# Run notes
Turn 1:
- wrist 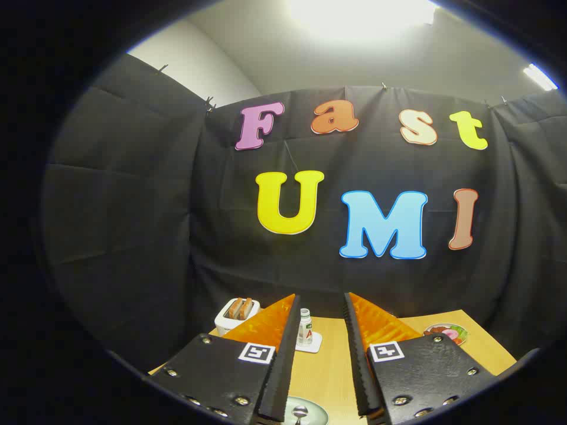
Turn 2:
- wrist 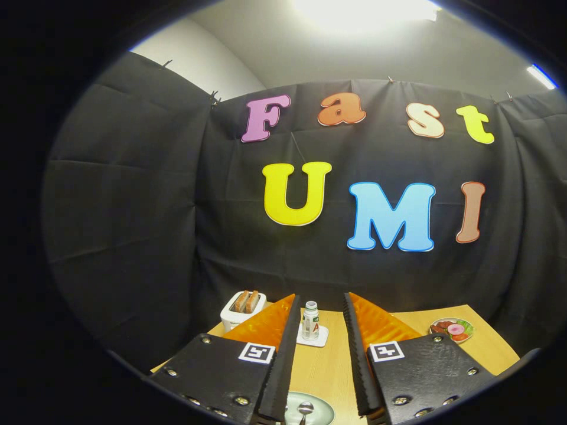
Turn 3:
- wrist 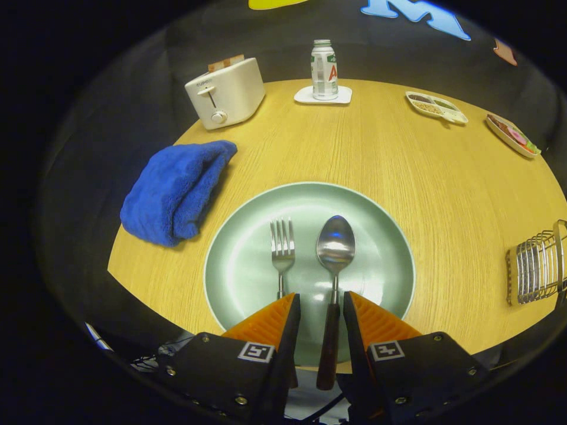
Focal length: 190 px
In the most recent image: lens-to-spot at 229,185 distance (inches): 10.6
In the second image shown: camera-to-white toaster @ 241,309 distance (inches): 20.2
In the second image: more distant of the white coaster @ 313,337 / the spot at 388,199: spot at 388,199
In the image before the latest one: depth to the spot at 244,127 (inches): 34.8
